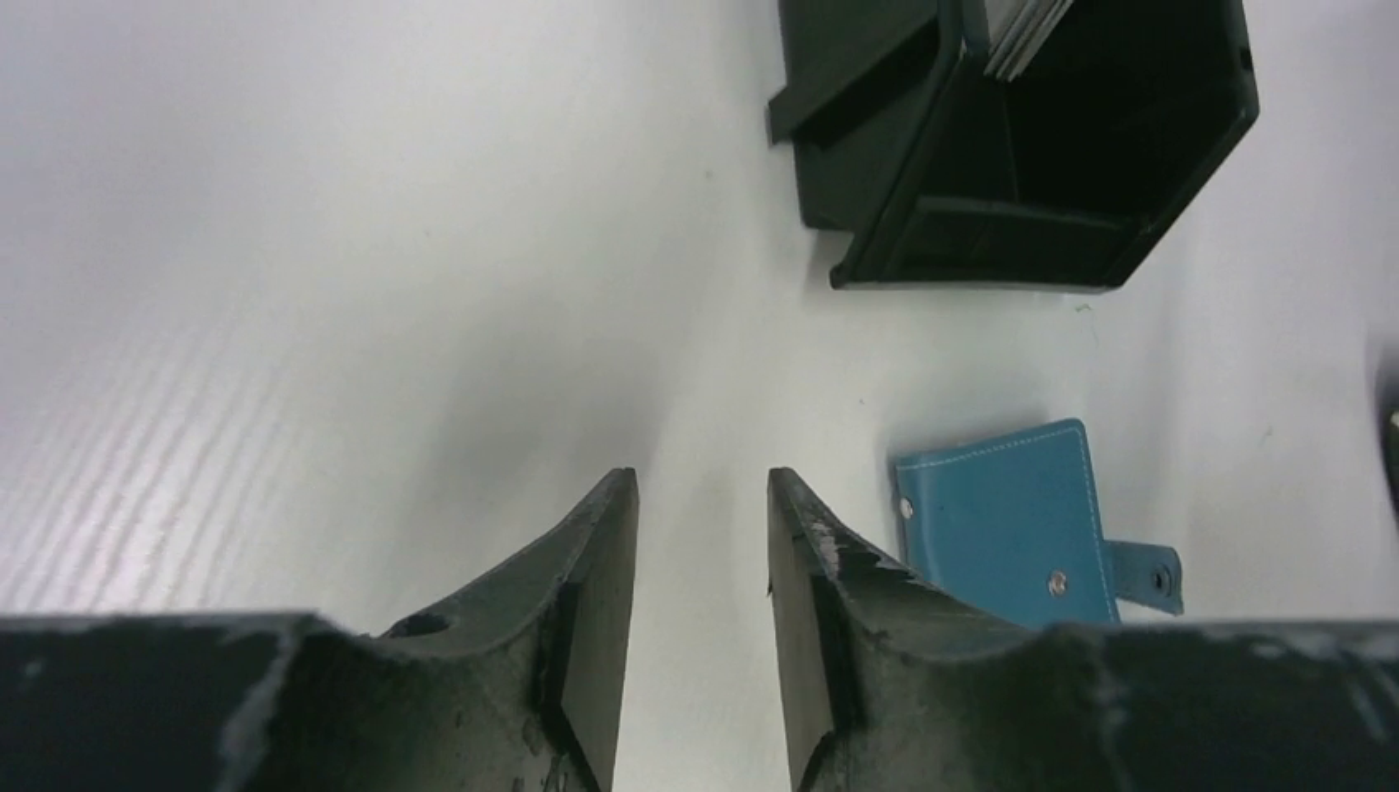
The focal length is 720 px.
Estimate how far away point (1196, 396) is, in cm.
31.0
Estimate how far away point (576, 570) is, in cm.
9.1
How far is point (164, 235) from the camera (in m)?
0.147
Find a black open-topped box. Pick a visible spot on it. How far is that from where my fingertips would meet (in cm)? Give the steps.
Where the fingertips would meet: pixel (701, 487), depth ≈ 14.9 cm
Black open-topped box: pixel (993, 182), depth ≈ 26.3 cm
Forward = object depth - fingertip depth = 26.3 - 14.9 = 11.4 cm
Right of the fingertips ≈ 10.7 cm
Down from the fingertips ≈ -9.8 cm
Total distance = √(forward² + right² + down²) = √(11.4² + 10.7² + (-9.8)²) = 18.5 cm
